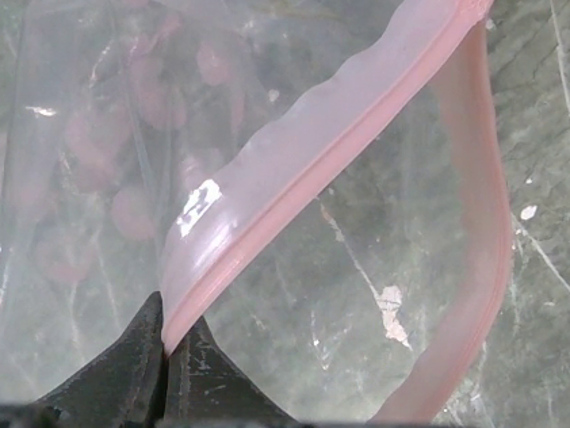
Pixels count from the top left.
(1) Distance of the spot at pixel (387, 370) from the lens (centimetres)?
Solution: 32.1 centimetres
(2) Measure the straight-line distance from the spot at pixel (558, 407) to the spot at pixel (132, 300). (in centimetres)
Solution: 23.4 centimetres
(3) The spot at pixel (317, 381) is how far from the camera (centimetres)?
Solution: 32.6 centimetres
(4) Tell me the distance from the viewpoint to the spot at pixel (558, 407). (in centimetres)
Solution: 31.0 centimetres
